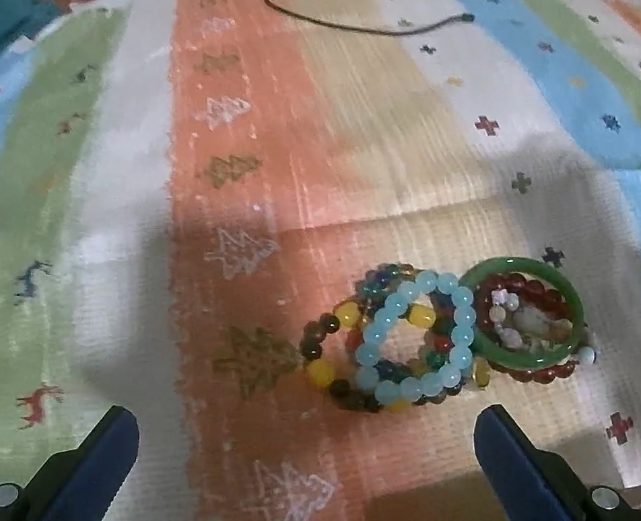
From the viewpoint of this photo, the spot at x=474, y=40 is 349 mm away.
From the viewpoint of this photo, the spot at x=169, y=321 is 210 mm away.
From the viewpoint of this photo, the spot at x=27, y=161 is 283 mm away.
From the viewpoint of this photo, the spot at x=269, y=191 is 255 mm away.
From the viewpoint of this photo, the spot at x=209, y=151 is 274 mm away.
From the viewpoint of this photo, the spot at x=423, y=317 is 214 mm away.
